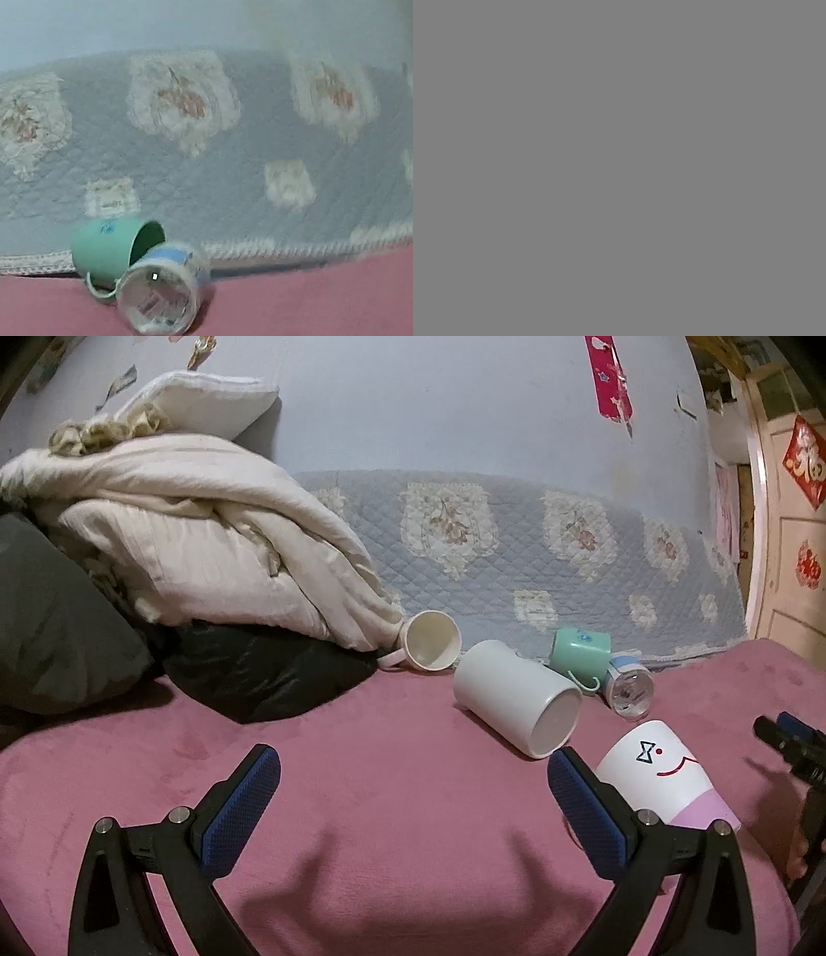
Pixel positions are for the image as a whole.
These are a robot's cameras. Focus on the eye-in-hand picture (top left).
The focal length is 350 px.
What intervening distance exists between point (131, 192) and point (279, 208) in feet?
0.792

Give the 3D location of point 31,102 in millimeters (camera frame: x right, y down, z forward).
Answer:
(-310, -135, 590)

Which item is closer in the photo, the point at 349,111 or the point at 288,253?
the point at 288,253

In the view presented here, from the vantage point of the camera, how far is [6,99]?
587 mm

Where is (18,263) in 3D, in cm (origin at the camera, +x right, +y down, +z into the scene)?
(-28.0, 13.5, 46.2)

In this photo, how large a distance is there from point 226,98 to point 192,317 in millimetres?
407

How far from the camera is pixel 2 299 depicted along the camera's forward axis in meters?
0.329

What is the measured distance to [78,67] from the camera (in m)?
0.609

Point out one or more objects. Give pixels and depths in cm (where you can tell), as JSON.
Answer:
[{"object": "green mug", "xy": [114, 251], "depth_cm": 36.8}, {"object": "clear jar", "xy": [160, 297]}]

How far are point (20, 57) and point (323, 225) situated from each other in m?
0.681

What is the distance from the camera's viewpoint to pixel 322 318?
304 mm

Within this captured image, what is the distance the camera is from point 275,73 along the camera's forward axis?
639 mm

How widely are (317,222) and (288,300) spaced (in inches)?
9.20

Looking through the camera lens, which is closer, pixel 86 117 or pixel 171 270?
pixel 171 270

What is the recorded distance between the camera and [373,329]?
0.270m

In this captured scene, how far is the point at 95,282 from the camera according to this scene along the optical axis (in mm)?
376

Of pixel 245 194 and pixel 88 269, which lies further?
pixel 245 194

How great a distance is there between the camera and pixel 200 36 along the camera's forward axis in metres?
0.711
